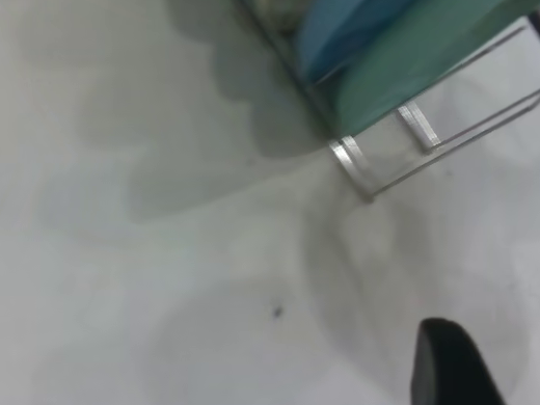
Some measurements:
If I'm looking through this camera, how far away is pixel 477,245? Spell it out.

forty-four centimetres

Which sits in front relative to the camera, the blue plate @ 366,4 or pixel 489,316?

the blue plate @ 366,4

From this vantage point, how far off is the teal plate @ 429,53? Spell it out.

twenty-seven centimetres

